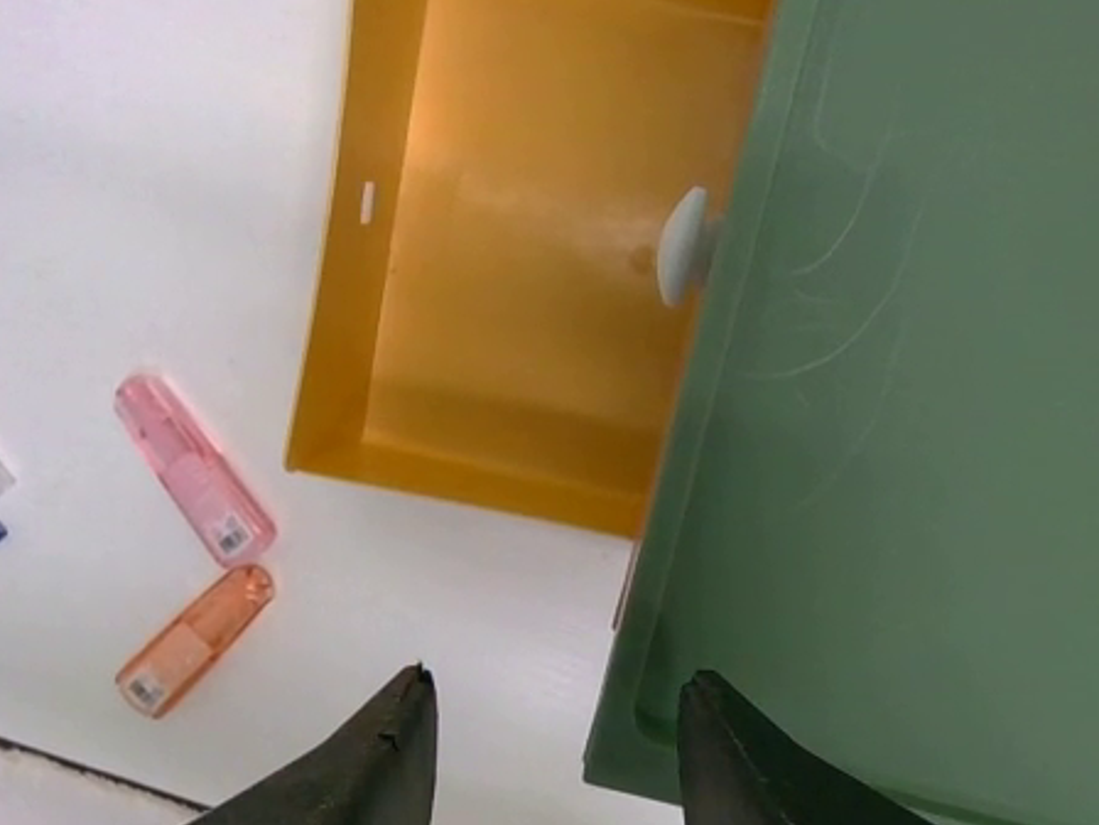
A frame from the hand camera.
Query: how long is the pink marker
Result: 3.4 inches
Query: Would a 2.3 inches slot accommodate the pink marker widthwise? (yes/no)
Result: yes
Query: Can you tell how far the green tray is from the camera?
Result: 6.0 inches
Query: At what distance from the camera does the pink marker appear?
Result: 15.1 inches
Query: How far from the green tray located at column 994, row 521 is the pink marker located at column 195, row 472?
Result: 12.6 inches
